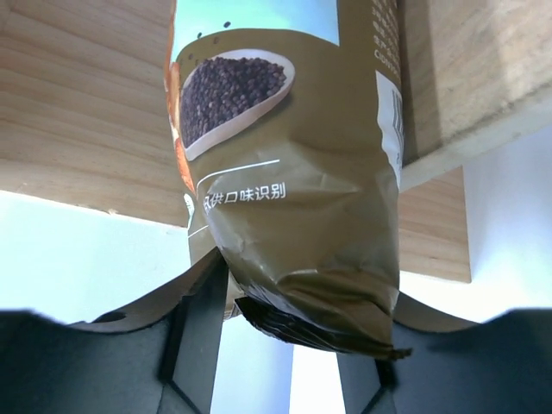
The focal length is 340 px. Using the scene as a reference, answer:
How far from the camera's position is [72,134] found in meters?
0.220

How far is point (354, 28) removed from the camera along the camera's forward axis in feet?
0.323

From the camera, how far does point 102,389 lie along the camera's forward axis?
0.051 meters

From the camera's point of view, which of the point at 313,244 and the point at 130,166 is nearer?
the point at 313,244

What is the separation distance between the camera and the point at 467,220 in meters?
0.341

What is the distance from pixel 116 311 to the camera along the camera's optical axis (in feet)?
0.265

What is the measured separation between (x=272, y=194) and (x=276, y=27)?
0.158ft

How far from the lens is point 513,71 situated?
0.282ft

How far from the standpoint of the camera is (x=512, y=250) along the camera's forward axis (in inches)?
11.47

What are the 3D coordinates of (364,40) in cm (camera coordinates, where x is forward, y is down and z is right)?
(9.9, -5.1, 2.5)

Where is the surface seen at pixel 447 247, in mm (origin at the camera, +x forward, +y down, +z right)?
(322, 36, 161)

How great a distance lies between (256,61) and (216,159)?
0.100ft

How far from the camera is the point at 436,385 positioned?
5.2 cm

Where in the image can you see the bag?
[294,216]

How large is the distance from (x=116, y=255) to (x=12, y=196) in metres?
0.436

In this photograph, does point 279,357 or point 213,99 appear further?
point 279,357

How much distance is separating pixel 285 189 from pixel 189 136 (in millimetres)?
40

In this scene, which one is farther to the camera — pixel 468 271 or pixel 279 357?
pixel 279 357
